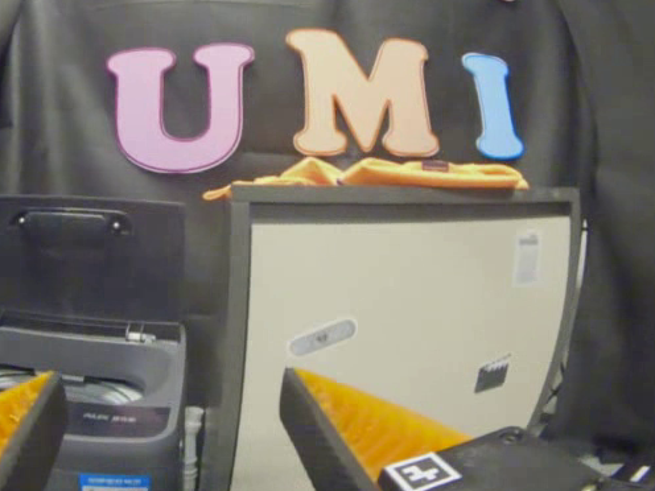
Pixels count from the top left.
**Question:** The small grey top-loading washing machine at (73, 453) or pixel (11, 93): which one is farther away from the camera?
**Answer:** Pixel (11, 93)

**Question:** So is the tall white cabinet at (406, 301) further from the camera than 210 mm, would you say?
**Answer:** Yes

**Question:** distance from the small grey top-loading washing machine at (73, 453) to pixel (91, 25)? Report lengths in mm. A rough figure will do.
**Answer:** 907 mm

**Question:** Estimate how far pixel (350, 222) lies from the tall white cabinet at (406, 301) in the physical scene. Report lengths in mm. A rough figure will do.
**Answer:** 89 mm

